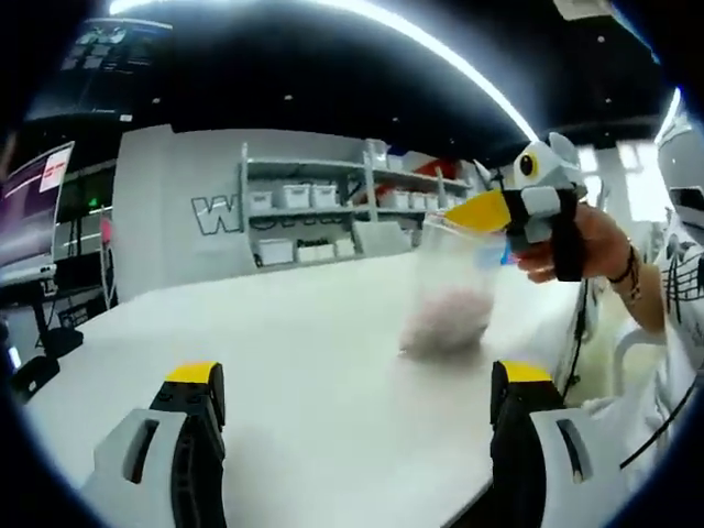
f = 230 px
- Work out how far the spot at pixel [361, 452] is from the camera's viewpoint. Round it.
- That's 9 cm.
